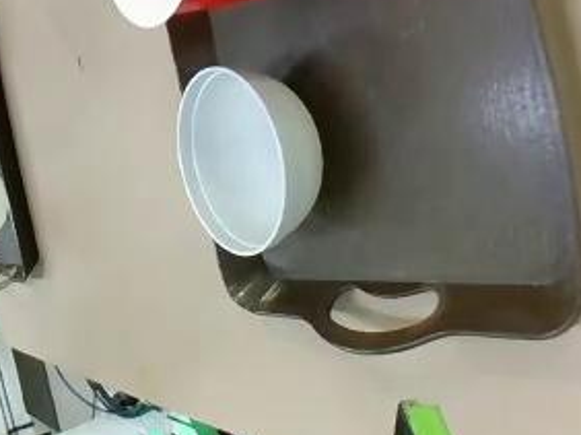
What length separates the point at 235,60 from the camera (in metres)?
0.500

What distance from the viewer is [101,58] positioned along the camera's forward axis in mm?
667

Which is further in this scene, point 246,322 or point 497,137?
point 246,322

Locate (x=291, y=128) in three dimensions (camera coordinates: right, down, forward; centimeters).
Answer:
(0.1, -4.7, 39.9)

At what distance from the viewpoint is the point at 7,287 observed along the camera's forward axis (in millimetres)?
1110

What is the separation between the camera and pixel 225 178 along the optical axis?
0.484 m

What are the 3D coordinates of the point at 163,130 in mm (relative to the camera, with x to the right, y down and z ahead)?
(-103, -71, 604)

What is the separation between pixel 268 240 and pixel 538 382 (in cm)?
16.7

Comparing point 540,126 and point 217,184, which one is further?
point 217,184

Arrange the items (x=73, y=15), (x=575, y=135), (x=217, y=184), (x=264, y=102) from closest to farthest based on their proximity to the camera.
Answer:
(x=575, y=135), (x=264, y=102), (x=217, y=184), (x=73, y=15)

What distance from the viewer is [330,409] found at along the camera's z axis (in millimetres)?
506

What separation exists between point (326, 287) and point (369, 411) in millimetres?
85

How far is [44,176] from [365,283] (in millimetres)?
535

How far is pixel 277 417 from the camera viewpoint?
0.559 metres

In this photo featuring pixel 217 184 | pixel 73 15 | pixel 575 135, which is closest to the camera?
pixel 575 135

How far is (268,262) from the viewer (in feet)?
1.720

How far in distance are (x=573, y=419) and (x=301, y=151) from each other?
199 mm

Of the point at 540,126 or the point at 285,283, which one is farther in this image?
the point at 285,283

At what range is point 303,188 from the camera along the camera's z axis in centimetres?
41.0

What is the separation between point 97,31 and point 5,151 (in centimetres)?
33.0

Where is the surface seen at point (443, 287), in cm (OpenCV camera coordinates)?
(8.3, 3.7, 39.7)

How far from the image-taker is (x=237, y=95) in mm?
455

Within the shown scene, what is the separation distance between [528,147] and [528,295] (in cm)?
7.1
